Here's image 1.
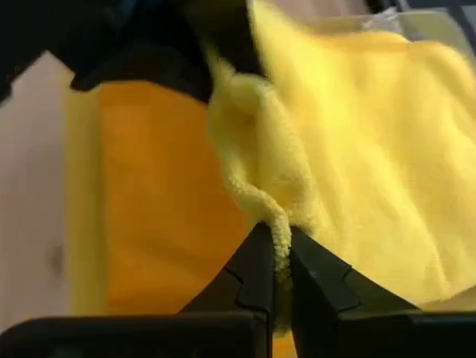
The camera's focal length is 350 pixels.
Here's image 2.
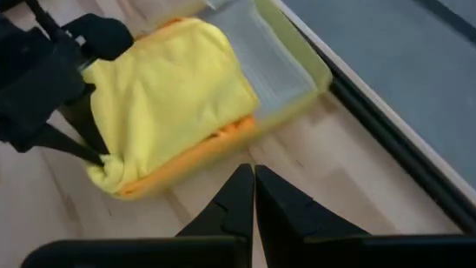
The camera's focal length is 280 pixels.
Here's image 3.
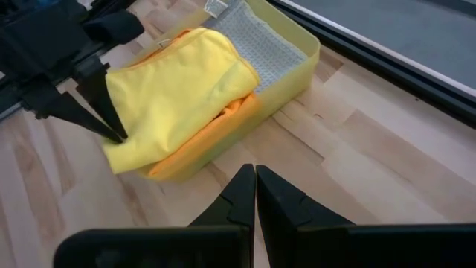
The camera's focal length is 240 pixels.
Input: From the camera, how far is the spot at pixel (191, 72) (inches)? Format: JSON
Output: {"value_in": 12.7}
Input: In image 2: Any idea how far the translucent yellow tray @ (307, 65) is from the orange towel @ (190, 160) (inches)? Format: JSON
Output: {"value_in": 6.7}
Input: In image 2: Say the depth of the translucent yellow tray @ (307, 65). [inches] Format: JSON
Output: {"value_in": 12.7}
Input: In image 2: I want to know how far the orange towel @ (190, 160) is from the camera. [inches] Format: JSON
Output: {"value_in": 10.9}
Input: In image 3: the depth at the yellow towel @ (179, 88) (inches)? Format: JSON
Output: {"value_in": 12.2}
